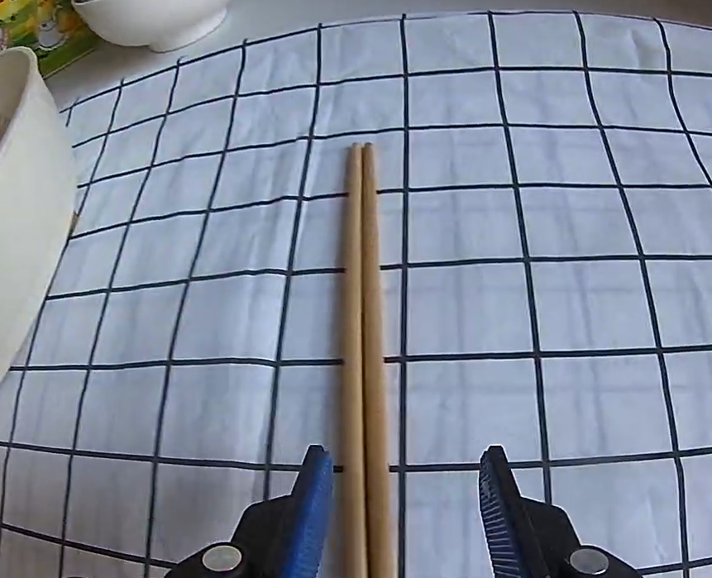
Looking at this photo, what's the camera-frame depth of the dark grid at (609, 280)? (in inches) 6.9
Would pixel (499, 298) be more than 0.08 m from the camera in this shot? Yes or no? yes
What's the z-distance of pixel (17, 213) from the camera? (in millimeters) 192
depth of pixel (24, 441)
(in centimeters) 19.4
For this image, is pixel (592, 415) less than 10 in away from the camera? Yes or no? yes
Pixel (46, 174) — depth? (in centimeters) 21.6
